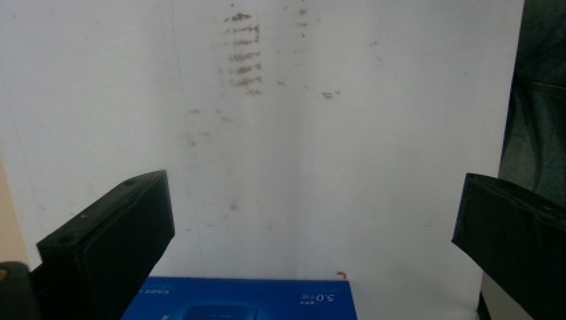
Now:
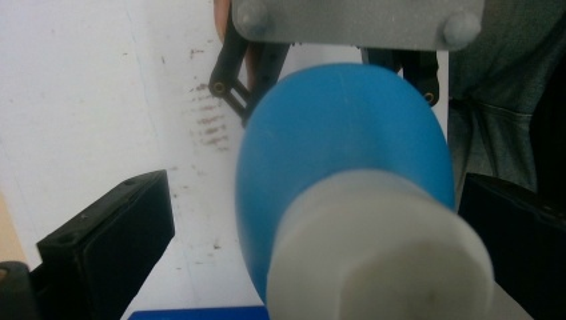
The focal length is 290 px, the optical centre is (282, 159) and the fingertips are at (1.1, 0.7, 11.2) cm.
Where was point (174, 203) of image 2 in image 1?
[190, 152]
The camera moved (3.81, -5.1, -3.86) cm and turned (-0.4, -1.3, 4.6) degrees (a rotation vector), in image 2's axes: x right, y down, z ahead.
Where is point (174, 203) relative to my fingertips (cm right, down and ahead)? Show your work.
In image 1: (190, 152)
Lens distortion: small
Corrected for the turn = (190, 152) rotated by (0.4, 1.3, -4.6) degrees = (197, 157)
Disparity in y = 157 - 203 = -46 px
Pixels from centre = 157 - 159 = -2 px
Depth = (focal length * move down - pixels from centre * move ahead) / disparity = (290 * (-5.1) - (-2) * (-3.86)) / (-46) = (-1479 - 7.72) / (-46) = -1486.72 / (-46) = 32.3 cm
Right of the camera = (x - centre x) * depth / focal length = (174 - 282) * 32.3 / 290 = -12.0 cm
Down from the camera = (y - centre y) * depth / focal length = (203 - 159) * 32.3 / 290 = 4.9 cm
From the fingertips = (right, down, depth) - fingertips = (-12.0, 4.9, 32.3) - (1.1, 0.7, 11.2) = (-13.1, 4.2, 21.1) cm
Would the fingertips close on that exact spot? no
